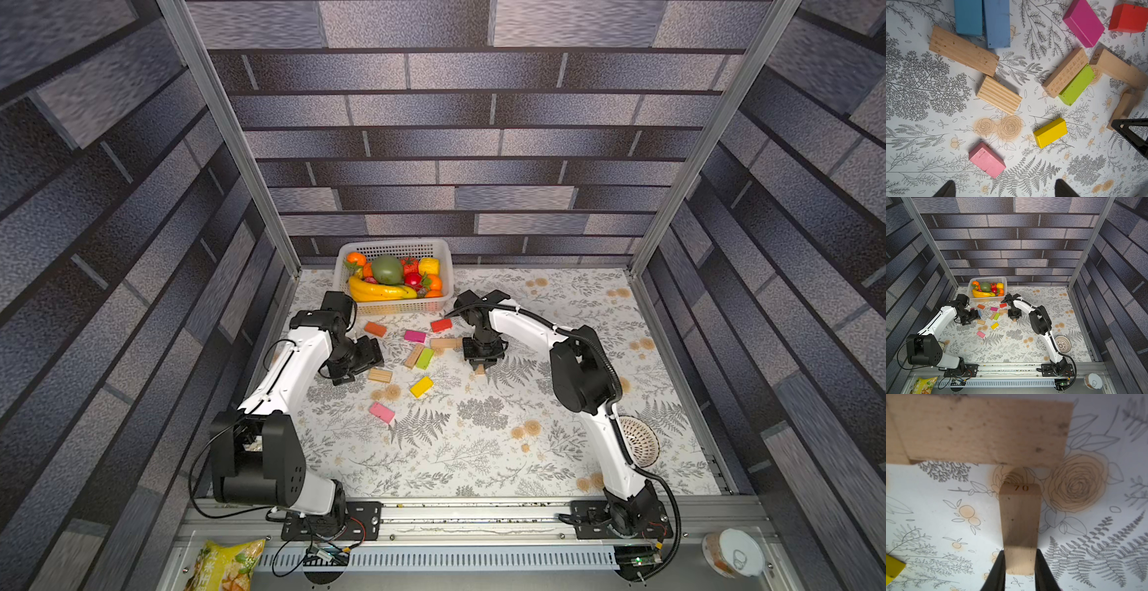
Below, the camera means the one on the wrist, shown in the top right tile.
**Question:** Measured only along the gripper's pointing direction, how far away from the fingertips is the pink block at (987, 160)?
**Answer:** 0.086m

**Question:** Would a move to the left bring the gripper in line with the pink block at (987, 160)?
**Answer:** yes

